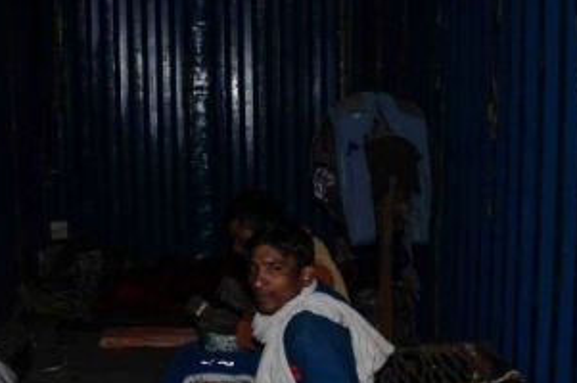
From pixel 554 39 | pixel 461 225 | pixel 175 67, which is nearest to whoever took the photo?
pixel 554 39

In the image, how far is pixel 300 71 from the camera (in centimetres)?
1122

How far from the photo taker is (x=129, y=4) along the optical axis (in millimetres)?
11192

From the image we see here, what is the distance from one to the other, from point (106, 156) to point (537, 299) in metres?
6.96

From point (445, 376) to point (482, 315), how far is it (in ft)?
2.29

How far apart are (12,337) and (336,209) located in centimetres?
249

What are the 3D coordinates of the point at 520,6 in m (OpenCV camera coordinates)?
(1.09, -0.87, 5.36)

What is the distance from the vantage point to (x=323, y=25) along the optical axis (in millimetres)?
11171

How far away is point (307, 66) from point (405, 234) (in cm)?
399

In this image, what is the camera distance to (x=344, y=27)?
11.2 metres

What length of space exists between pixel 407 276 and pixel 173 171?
12.9 feet

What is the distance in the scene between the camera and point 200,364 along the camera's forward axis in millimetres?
5465

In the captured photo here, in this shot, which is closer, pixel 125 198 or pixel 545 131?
pixel 545 131

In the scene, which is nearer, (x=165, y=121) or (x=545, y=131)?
(x=545, y=131)

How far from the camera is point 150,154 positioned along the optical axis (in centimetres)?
1130

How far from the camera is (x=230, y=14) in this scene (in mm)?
11147

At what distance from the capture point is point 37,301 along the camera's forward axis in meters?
9.69

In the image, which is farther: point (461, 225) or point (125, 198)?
point (125, 198)

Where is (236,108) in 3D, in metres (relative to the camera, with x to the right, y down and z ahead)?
(-0.52, -0.82, 11.22)

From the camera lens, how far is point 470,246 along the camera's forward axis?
6.48 meters

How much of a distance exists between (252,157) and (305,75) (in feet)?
3.20

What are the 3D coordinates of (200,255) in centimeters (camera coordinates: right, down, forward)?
(-90, 66, 1138)

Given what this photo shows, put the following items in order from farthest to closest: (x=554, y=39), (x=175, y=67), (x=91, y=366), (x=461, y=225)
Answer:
(x=175, y=67), (x=91, y=366), (x=461, y=225), (x=554, y=39)
